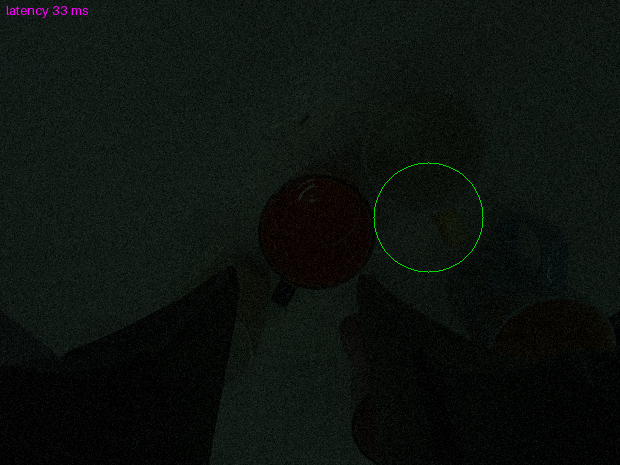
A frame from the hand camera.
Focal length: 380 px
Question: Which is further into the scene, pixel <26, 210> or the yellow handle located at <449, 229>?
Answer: pixel <26, 210>

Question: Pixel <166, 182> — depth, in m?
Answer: 0.369m

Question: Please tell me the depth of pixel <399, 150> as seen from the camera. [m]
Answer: 0.340m

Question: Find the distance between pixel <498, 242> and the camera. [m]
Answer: 0.334m

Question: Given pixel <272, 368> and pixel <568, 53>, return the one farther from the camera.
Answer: pixel <272, 368>

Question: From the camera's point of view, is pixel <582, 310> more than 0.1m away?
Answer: yes

